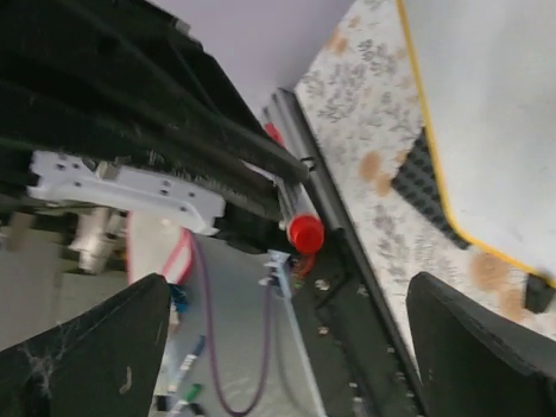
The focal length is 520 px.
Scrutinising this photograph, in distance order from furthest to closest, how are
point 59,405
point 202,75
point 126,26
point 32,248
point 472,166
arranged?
1. point 32,248
2. point 472,166
3. point 202,75
4. point 126,26
5. point 59,405

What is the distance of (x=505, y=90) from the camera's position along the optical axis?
31.0 centimetres

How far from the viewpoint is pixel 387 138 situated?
60.4 centimetres

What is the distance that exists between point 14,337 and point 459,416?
2589 mm

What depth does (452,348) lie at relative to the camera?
0.10 m

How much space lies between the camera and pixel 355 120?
66.6 cm

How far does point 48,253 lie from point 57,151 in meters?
2.72

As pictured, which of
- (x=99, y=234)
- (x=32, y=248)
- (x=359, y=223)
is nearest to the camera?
(x=359, y=223)

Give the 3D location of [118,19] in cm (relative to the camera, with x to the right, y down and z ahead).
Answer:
(-5.8, -6.8, 18.8)

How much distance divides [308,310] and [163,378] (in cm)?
44.8

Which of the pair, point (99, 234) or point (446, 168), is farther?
point (99, 234)

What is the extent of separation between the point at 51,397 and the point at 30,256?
9.208 feet

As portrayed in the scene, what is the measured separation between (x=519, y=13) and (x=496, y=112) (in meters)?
0.07

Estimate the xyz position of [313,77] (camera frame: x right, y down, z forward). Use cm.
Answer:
(5.4, -20.0, 79.0)

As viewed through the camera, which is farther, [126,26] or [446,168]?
[446,168]

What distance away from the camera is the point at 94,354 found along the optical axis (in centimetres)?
9.0

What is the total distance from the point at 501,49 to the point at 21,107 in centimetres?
25.8

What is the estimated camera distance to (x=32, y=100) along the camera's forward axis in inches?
6.52

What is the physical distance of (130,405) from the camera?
0.11m

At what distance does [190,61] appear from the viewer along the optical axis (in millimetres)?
217

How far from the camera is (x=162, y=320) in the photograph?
133mm

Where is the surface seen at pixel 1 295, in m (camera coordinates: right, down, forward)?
(-1.283, 0.403, 2.403)

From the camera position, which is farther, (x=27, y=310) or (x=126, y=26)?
(x=27, y=310)
